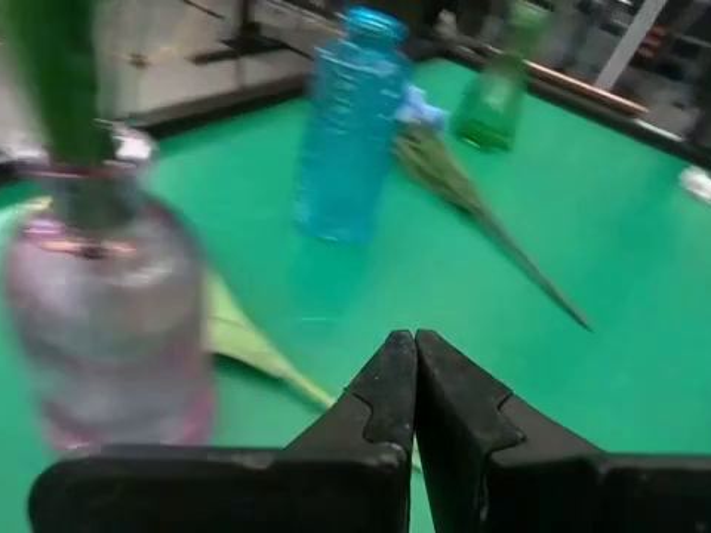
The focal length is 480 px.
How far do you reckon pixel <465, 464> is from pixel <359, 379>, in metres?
Around 0.024 metres.
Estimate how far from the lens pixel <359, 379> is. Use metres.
Its depth is about 0.079 metres.
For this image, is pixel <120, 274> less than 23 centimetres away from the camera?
yep
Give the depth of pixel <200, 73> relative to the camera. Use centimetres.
251.3 centimetres, roughly.
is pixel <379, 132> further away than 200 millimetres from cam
yep
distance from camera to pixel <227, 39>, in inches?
Roughly 112.8 inches.
